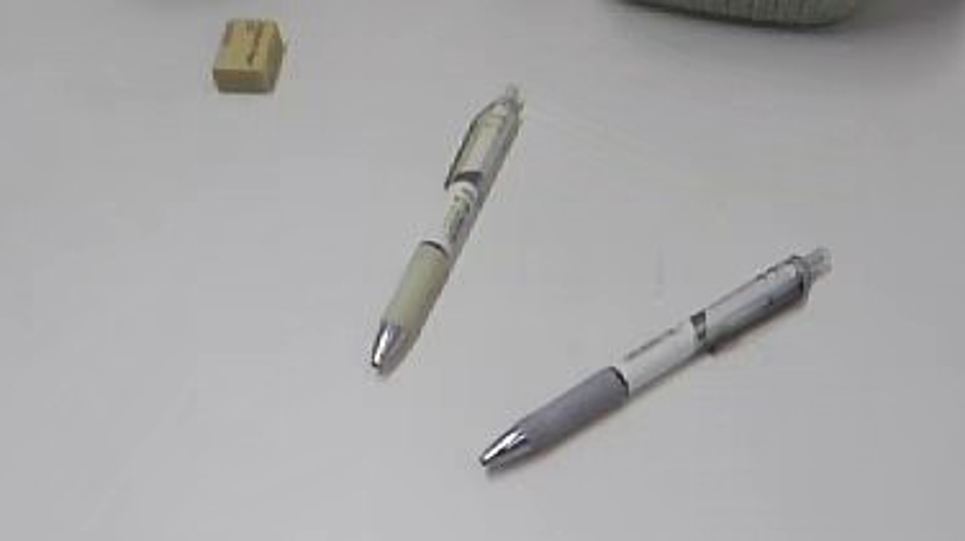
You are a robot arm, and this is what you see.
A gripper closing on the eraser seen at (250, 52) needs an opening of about 1.0 inches.
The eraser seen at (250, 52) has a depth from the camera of 19.6 inches.
